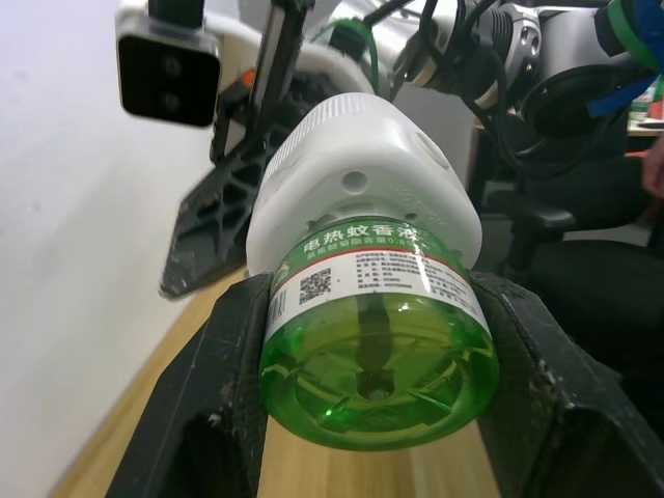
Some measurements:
how far away is point column 537, row 60 from the camera in this shot
Answer in cm.
approx. 25.1 centimeters
What's the length of the vector from point column 247, row 370 to point column 537, row 60, in cm?
approx. 27.1 centimeters
Which is closer to the camera if you compare point column 77, row 214 and point column 247, row 370?
point column 247, row 370
please estimate depth for point column 603, row 37
Answer in cm.
approx. 23.3 centimeters
